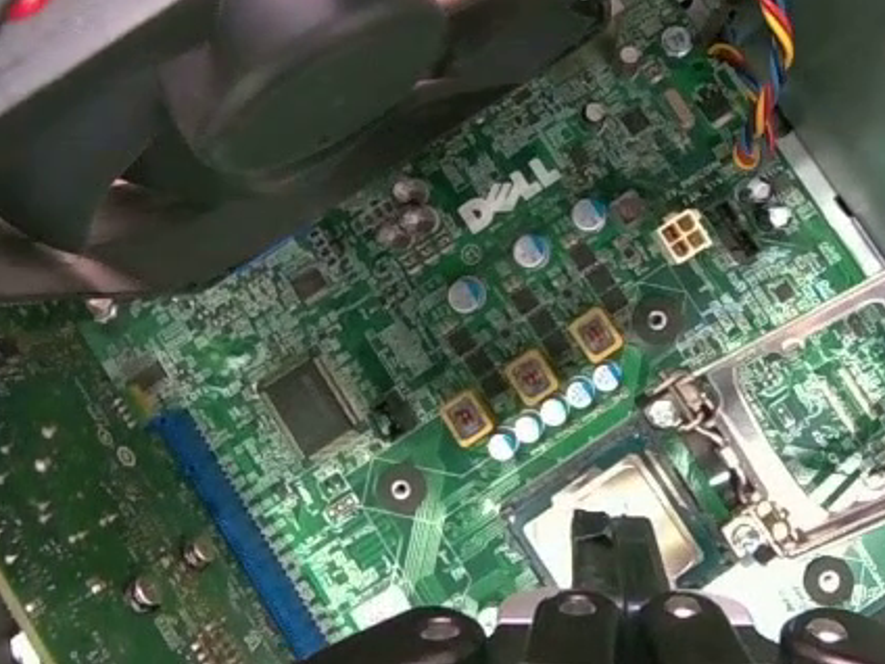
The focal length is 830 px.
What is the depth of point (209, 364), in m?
0.205
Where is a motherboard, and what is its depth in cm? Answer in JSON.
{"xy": [541, 324], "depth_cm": 20.6}
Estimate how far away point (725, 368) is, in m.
0.197
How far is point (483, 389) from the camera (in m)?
0.204
